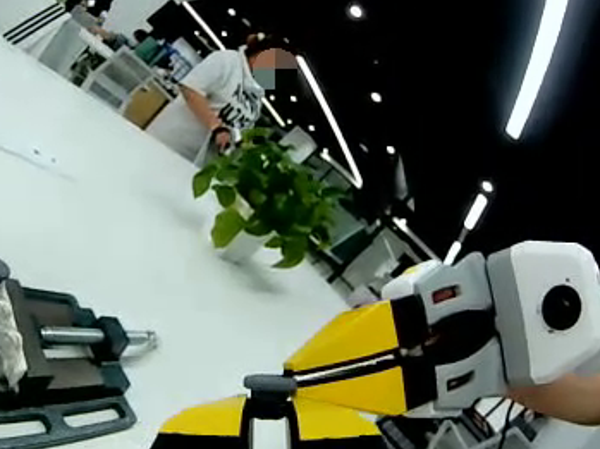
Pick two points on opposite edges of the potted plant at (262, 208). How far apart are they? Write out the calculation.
Physical size ≈ 24.8 cm
Edge pixels: (228, 250), (299, 164)
Size in the image = √((299 − 228)² + (250 − 164)²) = 112 px
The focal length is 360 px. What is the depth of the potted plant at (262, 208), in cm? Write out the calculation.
Depth = focal length × physical size ÷ size in the image = 360 × 24.8 ÷ 112 = 79.7 cm
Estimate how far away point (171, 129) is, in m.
1.584
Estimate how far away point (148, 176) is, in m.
0.851
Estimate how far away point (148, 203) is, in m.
0.703
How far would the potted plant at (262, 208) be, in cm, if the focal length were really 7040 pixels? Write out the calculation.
Depth = focal length × physical size ÷ size in the image = 7040 × 24.8 ÷ 112 = 1558.9 cm
